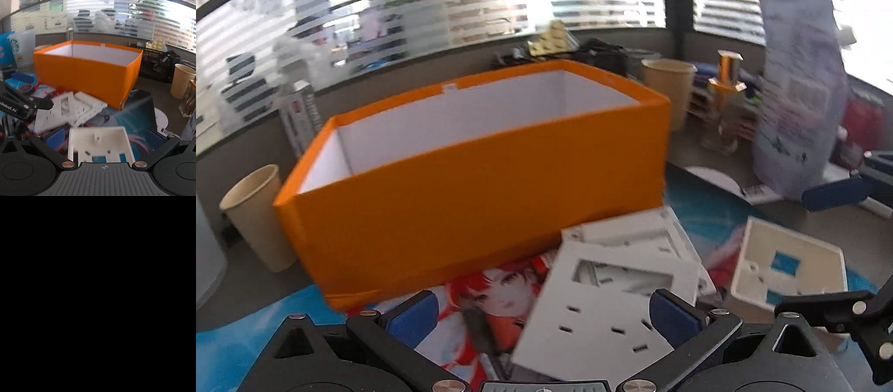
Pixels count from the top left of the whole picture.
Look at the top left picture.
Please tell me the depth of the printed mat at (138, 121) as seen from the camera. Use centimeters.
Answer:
24.8 cm.
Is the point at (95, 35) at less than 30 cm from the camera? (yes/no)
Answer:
No.
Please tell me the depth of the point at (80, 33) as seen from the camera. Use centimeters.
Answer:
54.1 cm.
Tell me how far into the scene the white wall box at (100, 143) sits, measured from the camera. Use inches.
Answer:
7.5 in.
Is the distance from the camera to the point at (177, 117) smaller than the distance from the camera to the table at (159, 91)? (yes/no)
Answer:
Yes.
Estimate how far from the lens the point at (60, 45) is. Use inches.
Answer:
16.5 in.
